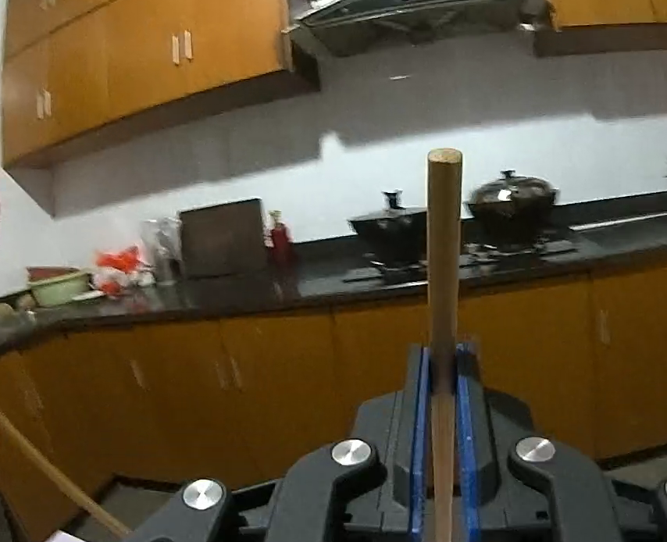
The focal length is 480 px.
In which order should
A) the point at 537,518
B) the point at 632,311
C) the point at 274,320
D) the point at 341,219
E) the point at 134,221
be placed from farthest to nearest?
the point at 134,221, the point at 341,219, the point at 274,320, the point at 632,311, the point at 537,518

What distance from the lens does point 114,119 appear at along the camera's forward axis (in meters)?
1.792

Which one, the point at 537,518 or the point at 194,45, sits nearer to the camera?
the point at 537,518

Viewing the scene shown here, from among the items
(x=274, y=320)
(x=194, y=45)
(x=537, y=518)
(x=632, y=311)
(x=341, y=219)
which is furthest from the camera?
(x=341, y=219)

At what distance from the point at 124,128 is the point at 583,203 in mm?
1999

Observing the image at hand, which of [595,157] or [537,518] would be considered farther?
[595,157]

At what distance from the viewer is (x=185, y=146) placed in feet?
7.002

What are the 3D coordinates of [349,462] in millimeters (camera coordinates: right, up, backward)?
(2, -32, -77)

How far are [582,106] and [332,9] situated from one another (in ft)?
3.509

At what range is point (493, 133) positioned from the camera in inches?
70.24

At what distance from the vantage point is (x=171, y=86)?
1.692m

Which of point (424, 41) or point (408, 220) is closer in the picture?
point (408, 220)

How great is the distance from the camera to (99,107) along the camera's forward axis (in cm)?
179.7

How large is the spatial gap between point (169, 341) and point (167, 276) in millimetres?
605

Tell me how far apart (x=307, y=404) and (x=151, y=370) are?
0.606 metres

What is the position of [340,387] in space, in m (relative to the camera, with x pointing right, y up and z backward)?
(0.012, -0.366, -1.491)

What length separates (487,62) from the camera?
1742mm

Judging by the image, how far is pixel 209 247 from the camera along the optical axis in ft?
6.884

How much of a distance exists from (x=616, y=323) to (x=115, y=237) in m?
2.258

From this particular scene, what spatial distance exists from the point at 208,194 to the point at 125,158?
549mm

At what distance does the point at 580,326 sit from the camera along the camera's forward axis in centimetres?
127.5

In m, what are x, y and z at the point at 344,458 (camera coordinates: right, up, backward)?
(0.001, -0.032, -0.078)

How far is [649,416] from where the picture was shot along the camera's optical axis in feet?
4.166
